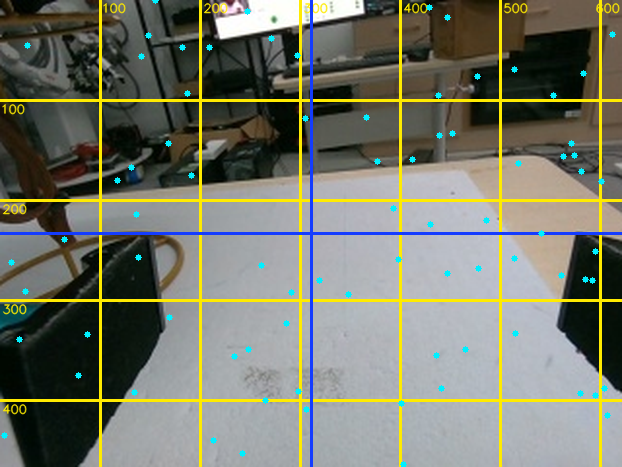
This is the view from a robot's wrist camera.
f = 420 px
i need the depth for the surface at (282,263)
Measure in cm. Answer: 32.8
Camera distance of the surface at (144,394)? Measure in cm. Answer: 22.1
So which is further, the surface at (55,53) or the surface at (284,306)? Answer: surface at (55,53)
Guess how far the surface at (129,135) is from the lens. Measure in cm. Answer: 327.0
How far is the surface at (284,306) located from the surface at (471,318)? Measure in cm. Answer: 11.5
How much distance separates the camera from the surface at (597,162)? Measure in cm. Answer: 211.1
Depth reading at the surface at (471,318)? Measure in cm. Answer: 24.1
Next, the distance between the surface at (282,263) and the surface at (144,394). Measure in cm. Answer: 13.9
